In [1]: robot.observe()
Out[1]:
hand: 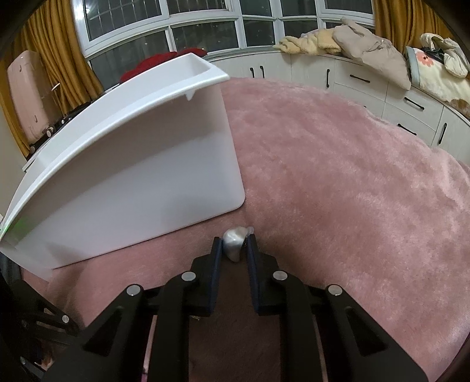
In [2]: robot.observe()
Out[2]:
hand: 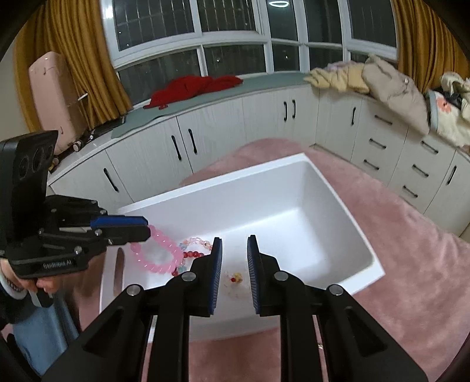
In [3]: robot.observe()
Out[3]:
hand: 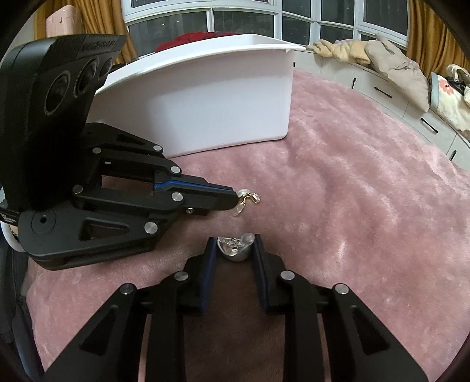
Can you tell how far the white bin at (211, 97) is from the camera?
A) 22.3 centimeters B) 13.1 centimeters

B

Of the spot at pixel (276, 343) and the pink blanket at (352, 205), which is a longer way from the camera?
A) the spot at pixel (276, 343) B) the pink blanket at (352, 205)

B

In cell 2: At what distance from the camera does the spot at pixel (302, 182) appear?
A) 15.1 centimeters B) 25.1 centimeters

B

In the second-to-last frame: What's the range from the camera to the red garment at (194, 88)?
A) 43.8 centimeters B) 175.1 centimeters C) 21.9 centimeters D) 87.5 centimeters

D

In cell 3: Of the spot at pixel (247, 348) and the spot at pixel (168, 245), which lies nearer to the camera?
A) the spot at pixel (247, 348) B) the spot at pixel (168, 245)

A

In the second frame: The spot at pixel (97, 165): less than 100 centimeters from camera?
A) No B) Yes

B

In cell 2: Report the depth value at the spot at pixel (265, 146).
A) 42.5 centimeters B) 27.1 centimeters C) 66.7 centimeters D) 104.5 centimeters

A

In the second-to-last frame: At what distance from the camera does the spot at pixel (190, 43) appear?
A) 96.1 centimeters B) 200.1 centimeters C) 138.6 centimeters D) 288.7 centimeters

A

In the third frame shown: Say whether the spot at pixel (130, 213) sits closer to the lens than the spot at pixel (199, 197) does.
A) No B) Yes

B

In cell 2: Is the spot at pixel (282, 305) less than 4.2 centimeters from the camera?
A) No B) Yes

A

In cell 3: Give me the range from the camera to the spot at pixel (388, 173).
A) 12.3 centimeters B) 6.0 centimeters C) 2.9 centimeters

A

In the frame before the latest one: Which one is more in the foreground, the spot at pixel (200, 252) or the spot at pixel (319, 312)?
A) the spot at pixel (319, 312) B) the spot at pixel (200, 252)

A

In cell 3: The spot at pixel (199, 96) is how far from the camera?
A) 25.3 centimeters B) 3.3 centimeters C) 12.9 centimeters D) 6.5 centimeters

C

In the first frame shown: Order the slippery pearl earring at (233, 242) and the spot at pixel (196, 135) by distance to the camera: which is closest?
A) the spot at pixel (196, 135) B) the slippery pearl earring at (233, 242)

A

